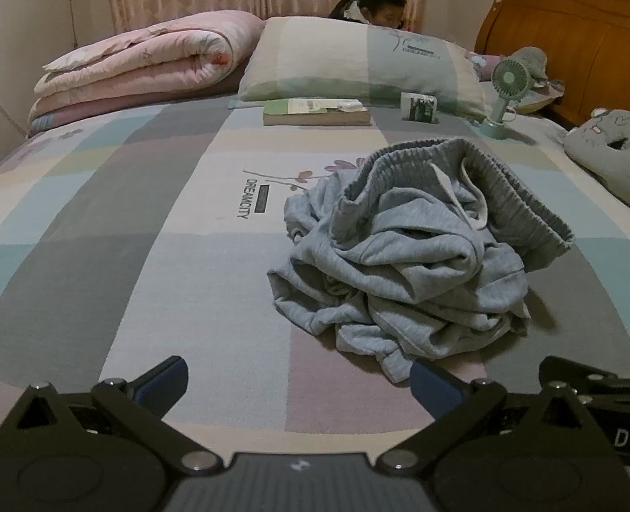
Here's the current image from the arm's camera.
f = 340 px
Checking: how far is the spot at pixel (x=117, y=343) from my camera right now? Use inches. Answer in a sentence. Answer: The z-distance from the camera to the spot at pixel (x=117, y=343) is 11 in.
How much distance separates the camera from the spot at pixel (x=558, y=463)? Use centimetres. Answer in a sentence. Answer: The estimated depth of the spot at pixel (x=558, y=463) from the camera is 5 cm.
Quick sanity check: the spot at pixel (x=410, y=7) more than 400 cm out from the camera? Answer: No
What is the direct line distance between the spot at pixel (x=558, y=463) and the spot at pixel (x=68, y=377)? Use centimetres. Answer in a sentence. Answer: The distance from the spot at pixel (x=558, y=463) to the spot at pixel (x=68, y=377) is 36 cm.
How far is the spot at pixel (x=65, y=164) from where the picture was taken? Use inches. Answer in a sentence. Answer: The z-distance from the camera to the spot at pixel (x=65, y=164) is 25 in.
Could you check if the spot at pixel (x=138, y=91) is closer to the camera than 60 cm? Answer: No
